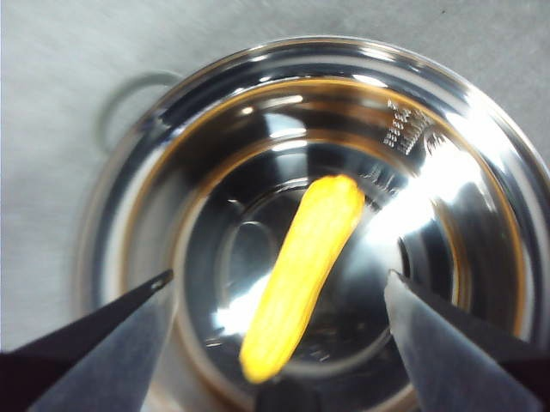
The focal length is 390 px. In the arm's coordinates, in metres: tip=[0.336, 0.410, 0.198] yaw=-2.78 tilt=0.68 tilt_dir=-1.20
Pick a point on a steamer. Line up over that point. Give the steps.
Steamer: pixel (111, 215)
Spot straight below the gripper: (281, 299)
Gap right in the image ≈ -0.087 m
Gap up in the image ≈ 0.038 m
Image right, in the arm's axes = (cos(yaw), sin(yaw)) = (cos(-2.78), sin(-2.78)) = (-0.935, -0.354)
Image up, in the arm's axes = (-sin(yaw), cos(yaw)) = (0.354, -0.935)
Move = gap right * image right + gap up * image up = -0.087 * (-0.935, -0.354) + 0.038 * (0.354, -0.935) = (0.095, -0.005) m
New position = tip + move = (0.336, 0.410) + (0.095, -0.005) = (0.431, 0.405) m
Distance to move = sqrt(0.095^2 + (-0.005)^2) = 0.095 m
Lined up to begin with (within 0.02 m)? 0.095 >= 0.02, so no
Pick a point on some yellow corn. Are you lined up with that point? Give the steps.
Yellow corn: pixel (305, 265)
Spot straight below the gripper: (281, 299)
Gap right in the image ≈ 0.014 m
Gap up in the image ≈ 0.019 m
Image right, in the arm's axes = (cos(yaw), sin(yaw)) = (cos(-2.78), sin(-2.78)) = (-0.935, -0.354)
Image up, in the arm's axes = (-sin(yaw), cos(yaw)) = (0.354, -0.935)
Move = gap right * image right + gap up * image up = 0.014 * (-0.935, -0.354) + 0.019 * (0.354, -0.935) = (-0.006, -0.023) m
New position = tip + move = (0.336, 0.410) + (-0.006, -0.023) = (0.330, 0.387) m
Distance to move = sqrt((-0.006)^2 + (-0.023)^2) = 0.024 m
Lined up (within 0.02 m)? 0.024 >= 0.02, so no
